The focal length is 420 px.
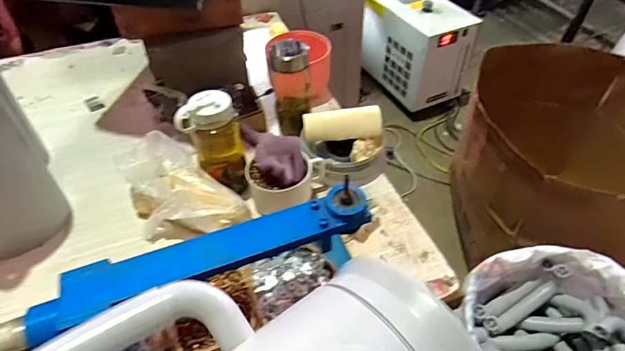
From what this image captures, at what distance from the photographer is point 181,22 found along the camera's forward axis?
785 millimetres

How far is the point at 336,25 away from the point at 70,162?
3.215 ft

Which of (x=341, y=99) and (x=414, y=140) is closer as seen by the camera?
(x=341, y=99)

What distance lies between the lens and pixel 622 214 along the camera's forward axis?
0.916 m

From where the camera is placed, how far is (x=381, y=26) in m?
1.912

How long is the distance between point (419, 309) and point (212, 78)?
2.378ft

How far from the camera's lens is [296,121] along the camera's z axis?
83.9 centimetres

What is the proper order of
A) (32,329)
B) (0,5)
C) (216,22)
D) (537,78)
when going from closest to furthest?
1. (32,329)
2. (216,22)
3. (0,5)
4. (537,78)

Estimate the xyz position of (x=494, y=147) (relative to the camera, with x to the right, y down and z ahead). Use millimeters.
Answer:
(473, -74, 1082)

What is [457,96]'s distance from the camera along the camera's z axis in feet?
6.774

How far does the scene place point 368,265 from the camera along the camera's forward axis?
12.40 inches

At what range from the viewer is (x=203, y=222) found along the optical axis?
0.686m

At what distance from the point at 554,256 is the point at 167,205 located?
2.355ft

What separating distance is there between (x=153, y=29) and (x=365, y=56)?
1486 mm

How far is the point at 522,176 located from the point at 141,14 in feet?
2.963

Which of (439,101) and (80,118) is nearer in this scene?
(80,118)

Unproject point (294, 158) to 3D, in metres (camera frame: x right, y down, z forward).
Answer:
(-0.030, -0.030, 0.736)

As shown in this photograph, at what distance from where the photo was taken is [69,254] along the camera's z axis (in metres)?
0.700

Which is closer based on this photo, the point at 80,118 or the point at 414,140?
the point at 80,118

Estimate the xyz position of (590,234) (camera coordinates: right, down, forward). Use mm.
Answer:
(658, 140, 987)

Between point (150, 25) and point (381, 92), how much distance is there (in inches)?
59.29

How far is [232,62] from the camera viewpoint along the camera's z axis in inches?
34.57

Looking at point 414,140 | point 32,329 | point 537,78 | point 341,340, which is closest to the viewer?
point 341,340
